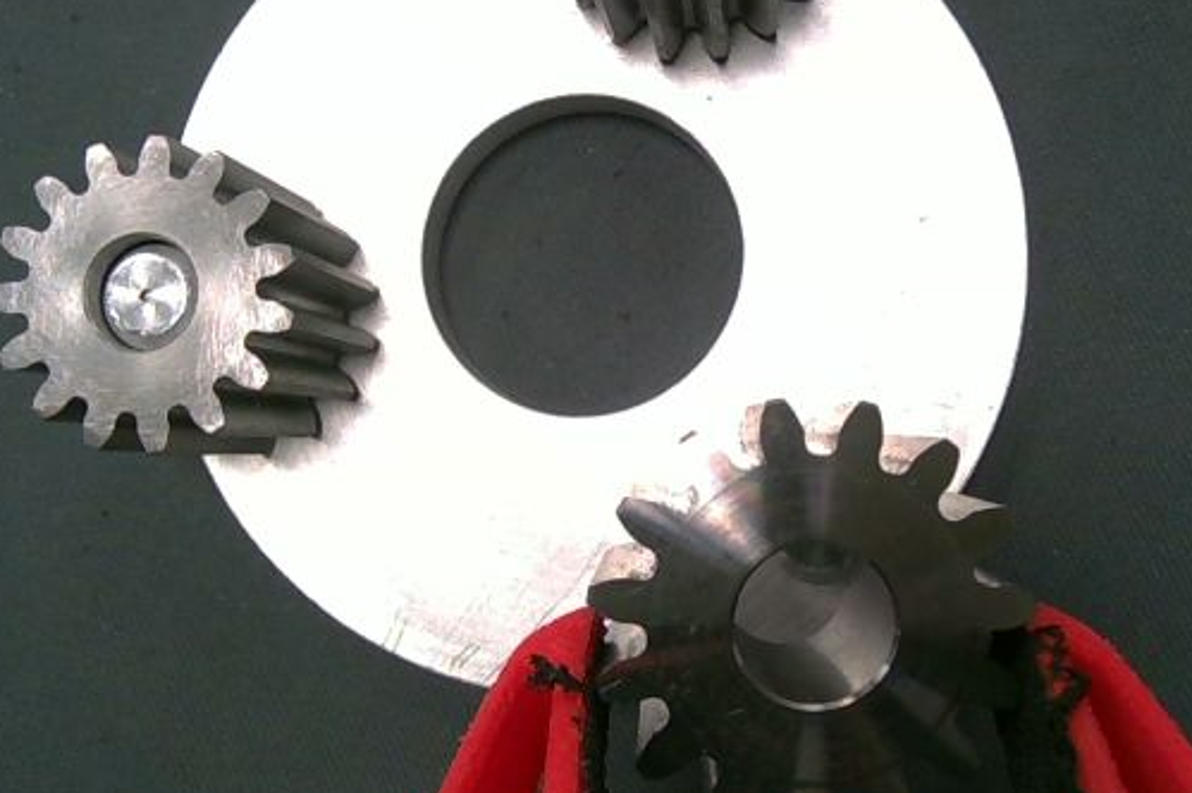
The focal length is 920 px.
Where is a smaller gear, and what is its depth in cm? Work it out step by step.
Position in the image: (813, 603)
Edge pixels: (641, 749), (983, 505)
Apparent size = √((983 - 641)² + (749 - 505)²) = 420 px
True size ≈ 3.9 cm
Distance from the camera = focal length × true size / apparent size = 920 × 3.9 / 420 = 8.5 cm
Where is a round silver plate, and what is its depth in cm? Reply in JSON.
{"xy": [447, 514], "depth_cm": 14.6}
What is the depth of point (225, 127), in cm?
15.1
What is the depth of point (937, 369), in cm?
14.3
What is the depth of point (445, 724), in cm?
15.0
